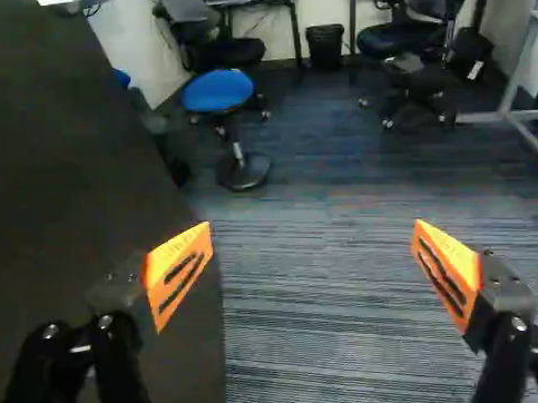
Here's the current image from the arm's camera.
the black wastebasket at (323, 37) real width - 31 centimeters.
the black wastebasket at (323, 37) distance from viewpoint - 251 centimeters.
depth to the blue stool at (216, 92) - 114 centimeters.
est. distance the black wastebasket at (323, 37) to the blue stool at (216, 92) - 174 centimeters.
